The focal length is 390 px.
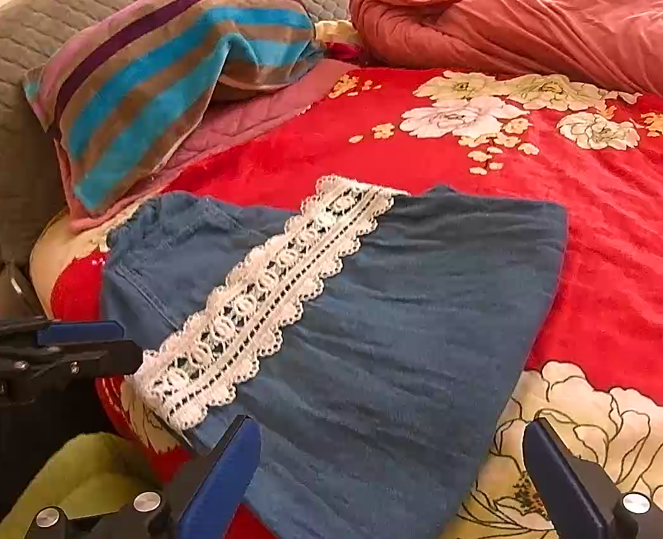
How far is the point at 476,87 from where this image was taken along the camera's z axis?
54.1 cm

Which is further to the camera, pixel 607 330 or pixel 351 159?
pixel 351 159

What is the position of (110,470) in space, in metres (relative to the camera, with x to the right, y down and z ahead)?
(-0.151, 0.122, 0.199)

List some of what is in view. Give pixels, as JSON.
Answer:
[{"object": "grey quilted pillow", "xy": [4, 64]}]

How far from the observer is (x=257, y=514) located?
130mm

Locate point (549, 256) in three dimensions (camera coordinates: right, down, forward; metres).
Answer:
(0.119, -0.010, 0.190)

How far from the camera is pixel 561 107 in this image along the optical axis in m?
0.425

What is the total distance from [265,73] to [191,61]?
14.6 centimetres

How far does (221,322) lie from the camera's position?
0.214 metres

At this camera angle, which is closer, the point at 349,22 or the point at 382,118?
the point at 382,118

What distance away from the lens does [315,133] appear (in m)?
0.517

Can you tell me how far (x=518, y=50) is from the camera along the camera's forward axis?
0.560 metres

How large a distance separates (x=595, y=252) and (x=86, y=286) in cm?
48.3

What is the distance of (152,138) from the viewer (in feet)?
1.798

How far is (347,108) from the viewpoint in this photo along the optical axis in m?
0.593

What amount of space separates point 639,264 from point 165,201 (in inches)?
14.68

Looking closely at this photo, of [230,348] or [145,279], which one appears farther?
[145,279]

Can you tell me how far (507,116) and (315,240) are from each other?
1.092 ft
